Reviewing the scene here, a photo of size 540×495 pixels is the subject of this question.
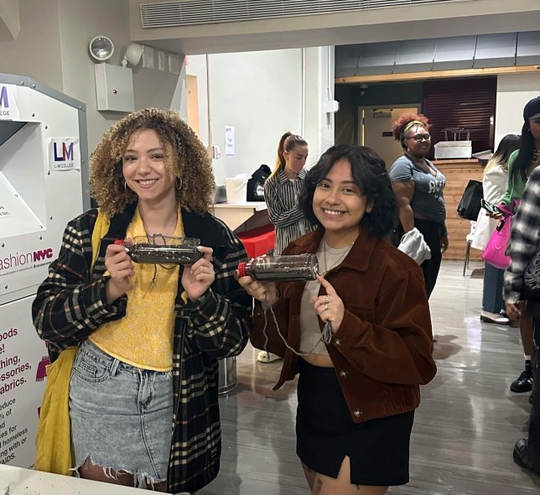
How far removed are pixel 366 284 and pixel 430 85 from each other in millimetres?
8332

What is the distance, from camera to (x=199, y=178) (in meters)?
1.48

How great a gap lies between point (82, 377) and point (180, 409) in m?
0.25

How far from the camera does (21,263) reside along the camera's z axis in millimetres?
2082

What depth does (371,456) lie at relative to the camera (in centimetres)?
142

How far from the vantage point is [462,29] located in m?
3.39

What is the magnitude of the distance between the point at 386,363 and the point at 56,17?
8.37ft

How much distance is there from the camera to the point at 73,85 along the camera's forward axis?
120 inches

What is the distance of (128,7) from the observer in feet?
11.5

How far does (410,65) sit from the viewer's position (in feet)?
26.4

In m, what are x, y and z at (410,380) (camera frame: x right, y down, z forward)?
(0.34, 0.32, 1.35)

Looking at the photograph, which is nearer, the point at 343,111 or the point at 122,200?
the point at 122,200

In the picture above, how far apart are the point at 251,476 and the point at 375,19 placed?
254 cm

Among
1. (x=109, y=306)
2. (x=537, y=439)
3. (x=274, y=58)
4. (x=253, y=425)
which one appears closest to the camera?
(x=109, y=306)

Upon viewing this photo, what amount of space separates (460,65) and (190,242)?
7568 mm

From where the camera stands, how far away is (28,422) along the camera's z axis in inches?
86.2

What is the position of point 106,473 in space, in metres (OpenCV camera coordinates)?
(-0.40, 0.56, 1.39)

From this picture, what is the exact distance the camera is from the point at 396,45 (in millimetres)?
8320

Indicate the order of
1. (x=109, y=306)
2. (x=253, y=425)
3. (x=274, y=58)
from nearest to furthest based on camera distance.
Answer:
(x=109, y=306) < (x=253, y=425) < (x=274, y=58)

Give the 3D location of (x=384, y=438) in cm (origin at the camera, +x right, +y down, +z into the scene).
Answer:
(29, 48, 142)

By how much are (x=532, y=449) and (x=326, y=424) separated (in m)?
1.51

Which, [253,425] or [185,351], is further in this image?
[253,425]

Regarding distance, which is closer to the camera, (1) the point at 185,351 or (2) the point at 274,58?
(1) the point at 185,351
